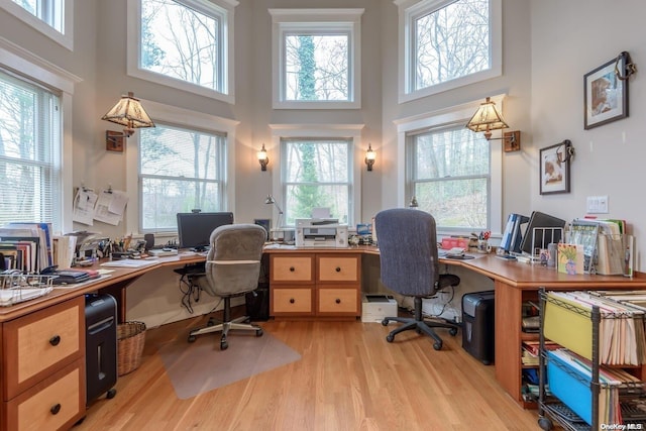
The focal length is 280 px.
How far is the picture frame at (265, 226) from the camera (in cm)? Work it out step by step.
Opposite edges: (268, 218), (268, 241)
Actual size ≈ 27.0 cm
Size in pixels = 241 - 218 = 23 px
Distance from the camera = focal length · actual size / size in pixels = 280 · 27.0 / 23 = 328.7 cm
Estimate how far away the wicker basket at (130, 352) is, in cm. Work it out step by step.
Opposite edges: (129, 321), (129, 373)
Actual size ≈ 36.3 cm
Size in pixels = 373 - 321 = 52 px
Distance from the camera = focal length · actual size / size in pixels = 280 · 36.3 / 52 = 195.5 cm
